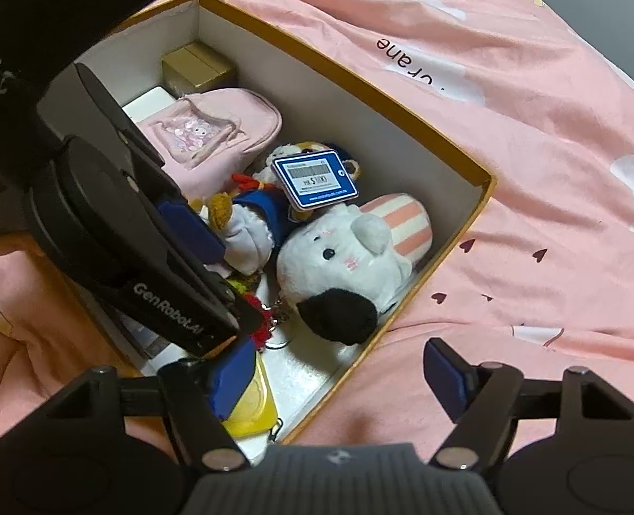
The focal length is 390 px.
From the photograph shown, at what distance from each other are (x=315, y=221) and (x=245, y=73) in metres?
0.148

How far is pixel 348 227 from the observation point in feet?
0.661

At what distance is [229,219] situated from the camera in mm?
199

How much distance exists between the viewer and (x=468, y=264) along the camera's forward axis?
247mm

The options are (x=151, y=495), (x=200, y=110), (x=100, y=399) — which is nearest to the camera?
(x=151, y=495)

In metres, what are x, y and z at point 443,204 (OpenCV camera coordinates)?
(0.078, -0.033, 0.228)

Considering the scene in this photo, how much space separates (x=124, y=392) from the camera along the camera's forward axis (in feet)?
0.258

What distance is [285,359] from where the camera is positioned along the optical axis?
213mm

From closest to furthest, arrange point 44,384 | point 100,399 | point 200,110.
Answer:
point 100,399 → point 44,384 → point 200,110

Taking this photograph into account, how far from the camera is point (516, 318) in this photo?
0.739 feet

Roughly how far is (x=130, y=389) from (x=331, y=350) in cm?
14.8

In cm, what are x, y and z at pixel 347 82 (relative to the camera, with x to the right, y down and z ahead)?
(1.9, -11.0, 22.5)

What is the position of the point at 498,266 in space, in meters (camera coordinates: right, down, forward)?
(0.125, 0.007, 0.246)

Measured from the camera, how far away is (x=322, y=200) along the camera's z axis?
208 mm

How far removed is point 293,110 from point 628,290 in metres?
0.324

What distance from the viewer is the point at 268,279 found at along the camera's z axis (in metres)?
0.233

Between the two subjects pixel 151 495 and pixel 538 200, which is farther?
pixel 538 200

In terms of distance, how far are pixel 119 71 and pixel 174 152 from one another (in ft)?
0.372

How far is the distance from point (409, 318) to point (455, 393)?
13.7cm

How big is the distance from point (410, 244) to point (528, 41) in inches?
15.50

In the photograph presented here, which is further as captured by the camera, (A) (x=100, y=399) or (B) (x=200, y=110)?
(B) (x=200, y=110)

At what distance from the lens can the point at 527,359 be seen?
0.692ft

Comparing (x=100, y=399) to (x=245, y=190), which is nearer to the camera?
(x=100, y=399)
